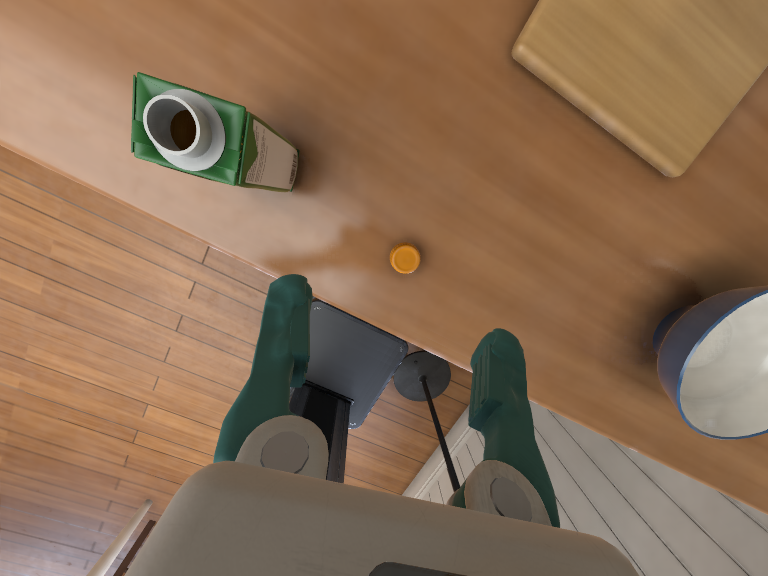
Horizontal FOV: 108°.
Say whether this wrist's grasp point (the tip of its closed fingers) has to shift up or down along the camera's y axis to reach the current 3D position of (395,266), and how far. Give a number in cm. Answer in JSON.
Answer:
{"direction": "up", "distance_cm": 3.3}

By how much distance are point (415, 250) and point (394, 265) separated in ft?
0.073

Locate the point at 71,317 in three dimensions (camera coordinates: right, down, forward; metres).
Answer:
(-1.313, 0.124, 1.176)

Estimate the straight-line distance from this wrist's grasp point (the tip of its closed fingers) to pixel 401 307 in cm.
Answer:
14.7

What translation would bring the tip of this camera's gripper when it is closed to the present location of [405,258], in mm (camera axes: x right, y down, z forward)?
(13, -40, 122)

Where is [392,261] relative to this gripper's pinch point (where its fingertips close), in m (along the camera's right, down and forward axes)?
(0.002, -0.038, 0.122)

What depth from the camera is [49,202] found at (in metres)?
1.044

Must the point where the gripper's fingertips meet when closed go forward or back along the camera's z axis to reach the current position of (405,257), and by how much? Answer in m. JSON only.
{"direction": "forward", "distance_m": 0.122}

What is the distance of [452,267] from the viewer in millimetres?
260

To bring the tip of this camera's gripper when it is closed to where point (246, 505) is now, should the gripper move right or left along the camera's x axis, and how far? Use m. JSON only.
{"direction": "left", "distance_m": 0.023}

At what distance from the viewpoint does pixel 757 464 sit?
0.361 meters

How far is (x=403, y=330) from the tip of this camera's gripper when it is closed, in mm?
157

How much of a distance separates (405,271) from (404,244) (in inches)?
0.93

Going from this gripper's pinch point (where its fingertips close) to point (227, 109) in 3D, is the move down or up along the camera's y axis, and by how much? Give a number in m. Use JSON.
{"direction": "up", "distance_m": 0.092}

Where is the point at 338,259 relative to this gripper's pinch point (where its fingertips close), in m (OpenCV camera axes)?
(-0.046, -0.040, 0.130)

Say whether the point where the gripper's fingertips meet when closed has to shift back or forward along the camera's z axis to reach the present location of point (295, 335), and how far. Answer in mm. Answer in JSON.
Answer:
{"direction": "back", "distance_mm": 35}

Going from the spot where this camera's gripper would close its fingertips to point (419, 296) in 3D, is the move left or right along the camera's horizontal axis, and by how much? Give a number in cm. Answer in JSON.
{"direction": "right", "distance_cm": 2.9}

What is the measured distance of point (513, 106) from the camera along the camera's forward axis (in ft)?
0.733

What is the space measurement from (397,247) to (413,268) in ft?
0.076

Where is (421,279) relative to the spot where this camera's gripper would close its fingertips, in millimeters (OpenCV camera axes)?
(30, -23, 140)
